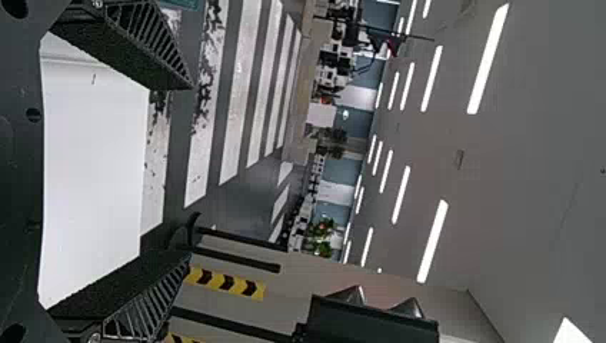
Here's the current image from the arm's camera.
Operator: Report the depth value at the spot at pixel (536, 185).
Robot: Roughly 93.4 in
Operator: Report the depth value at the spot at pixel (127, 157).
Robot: Roughly 23.2 in
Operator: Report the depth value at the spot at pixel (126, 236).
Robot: Roughly 24.9 in
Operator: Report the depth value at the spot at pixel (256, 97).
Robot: Roughly 156.1 in
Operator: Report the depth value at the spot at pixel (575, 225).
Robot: Roughly 76.2 in
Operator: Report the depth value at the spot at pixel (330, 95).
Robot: Roughly 395.8 in
